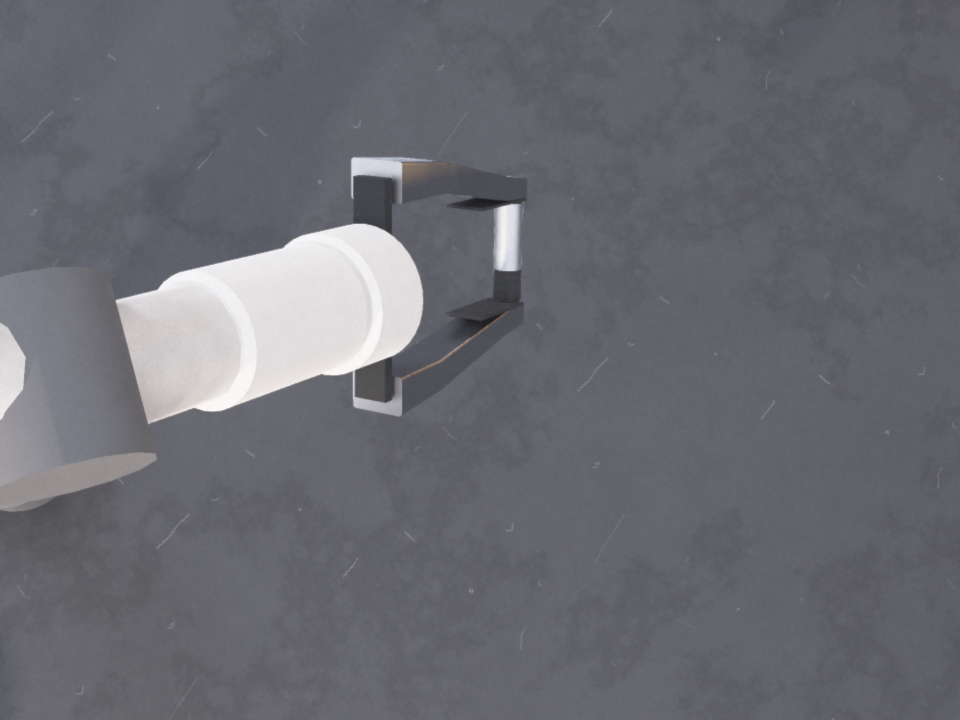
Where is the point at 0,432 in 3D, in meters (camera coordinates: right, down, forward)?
(-0.144, 0.022, 0.413)

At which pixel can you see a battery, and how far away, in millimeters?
(508, 253), 684 millimeters

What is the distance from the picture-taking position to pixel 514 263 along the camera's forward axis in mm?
686

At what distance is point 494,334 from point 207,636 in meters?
0.266

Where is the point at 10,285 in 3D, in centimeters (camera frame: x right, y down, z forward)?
(-14.3, -2.3, 41.9)

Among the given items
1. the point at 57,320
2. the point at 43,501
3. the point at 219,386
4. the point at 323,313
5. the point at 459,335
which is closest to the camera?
the point at 57,320

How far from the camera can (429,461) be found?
2.655ft

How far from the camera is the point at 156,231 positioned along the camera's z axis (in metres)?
0.832

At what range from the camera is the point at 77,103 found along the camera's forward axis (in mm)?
845

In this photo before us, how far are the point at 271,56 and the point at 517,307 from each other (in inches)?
10.76

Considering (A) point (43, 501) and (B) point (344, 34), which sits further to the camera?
(B) point (344, 34)

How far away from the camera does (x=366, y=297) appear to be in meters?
0.548

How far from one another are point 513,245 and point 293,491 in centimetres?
22.1

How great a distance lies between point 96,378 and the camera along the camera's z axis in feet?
1.389

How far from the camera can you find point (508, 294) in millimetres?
690

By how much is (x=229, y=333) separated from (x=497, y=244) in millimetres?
228

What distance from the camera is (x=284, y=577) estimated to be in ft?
2.616

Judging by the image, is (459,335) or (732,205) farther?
(732,205)
